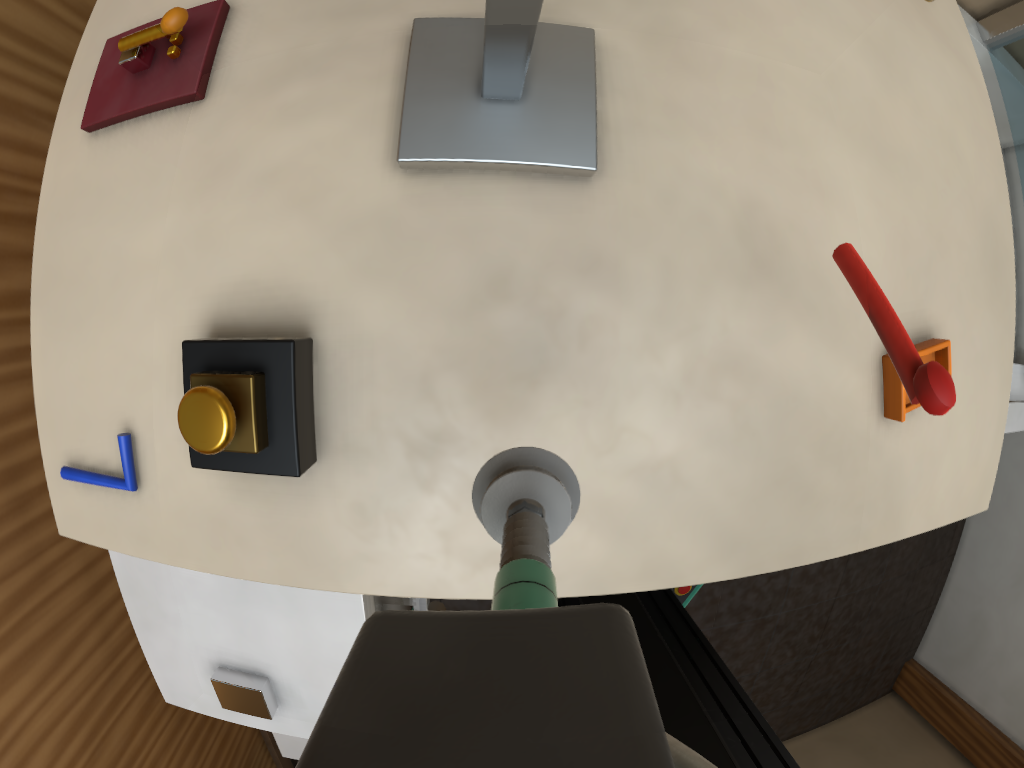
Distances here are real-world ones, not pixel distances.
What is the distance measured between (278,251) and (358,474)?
0.151 m

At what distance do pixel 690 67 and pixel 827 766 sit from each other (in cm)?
262.3

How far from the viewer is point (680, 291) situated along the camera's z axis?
0.915 ft

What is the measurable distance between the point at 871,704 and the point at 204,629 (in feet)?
9.848

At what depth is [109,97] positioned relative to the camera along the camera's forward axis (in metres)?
0.208

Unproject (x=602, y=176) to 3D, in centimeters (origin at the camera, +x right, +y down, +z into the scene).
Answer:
(5.7, -13.1, 26.5)

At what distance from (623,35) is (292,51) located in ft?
0.765

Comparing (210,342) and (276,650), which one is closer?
(210,342)

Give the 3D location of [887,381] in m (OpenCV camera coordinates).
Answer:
(0.319, -0.002, 0.297)

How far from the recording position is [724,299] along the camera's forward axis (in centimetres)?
28.2

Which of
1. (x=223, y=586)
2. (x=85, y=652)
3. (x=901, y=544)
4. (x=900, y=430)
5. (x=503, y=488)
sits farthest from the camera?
(x=901, y=544)

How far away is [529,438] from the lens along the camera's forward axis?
283mm

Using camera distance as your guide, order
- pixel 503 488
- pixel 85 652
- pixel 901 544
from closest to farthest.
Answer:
pixel 503 488, pixel 85 652, pixel 901 544

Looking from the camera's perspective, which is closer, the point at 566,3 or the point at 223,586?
the point at 566,3

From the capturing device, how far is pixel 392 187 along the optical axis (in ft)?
0.840

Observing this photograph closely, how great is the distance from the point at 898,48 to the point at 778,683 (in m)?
2.086

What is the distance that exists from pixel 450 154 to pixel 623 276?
5.07 inches

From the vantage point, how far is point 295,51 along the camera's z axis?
23.5 cm

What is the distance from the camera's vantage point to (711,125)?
26.5 cm

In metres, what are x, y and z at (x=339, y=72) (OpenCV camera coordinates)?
(-0.115, -0.208, 0.241)

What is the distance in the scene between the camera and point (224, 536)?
27.6 centimetres

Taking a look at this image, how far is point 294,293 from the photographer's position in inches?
10.21

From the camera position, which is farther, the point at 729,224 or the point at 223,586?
the point at 223,586
